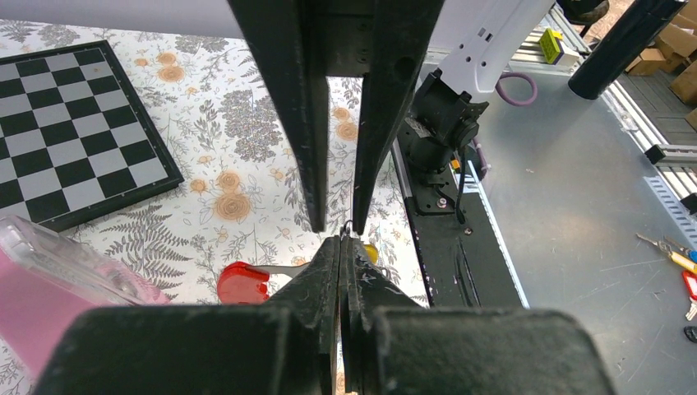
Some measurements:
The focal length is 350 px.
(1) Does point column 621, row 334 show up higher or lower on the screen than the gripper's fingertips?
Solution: Point column 621, row 334 is lower in the 2D image.
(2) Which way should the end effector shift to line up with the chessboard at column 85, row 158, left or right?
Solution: Hmm, left.
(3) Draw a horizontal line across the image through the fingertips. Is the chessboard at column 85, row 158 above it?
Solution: Yes.
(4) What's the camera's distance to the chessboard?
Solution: I'd say 43.5cm.
